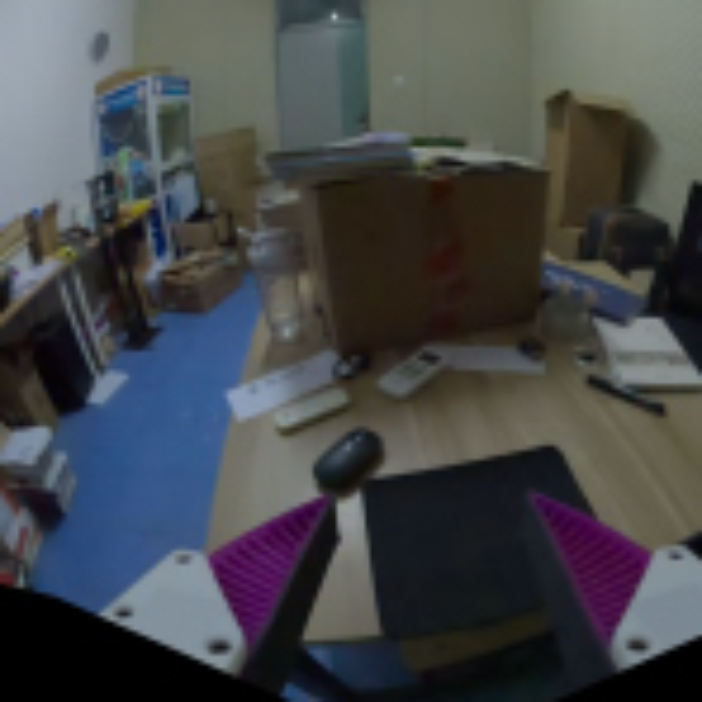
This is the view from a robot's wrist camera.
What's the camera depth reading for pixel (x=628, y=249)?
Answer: 1.65 m
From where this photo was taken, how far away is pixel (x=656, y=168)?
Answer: 1.64 m
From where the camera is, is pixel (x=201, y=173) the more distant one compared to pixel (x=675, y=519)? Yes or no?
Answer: yes
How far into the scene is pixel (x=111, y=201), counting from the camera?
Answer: 2.27 m
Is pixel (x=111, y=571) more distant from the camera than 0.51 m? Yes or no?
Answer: yes
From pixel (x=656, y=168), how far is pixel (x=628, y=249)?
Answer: 0.59 m
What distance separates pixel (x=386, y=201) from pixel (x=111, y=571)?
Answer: 1.49 m
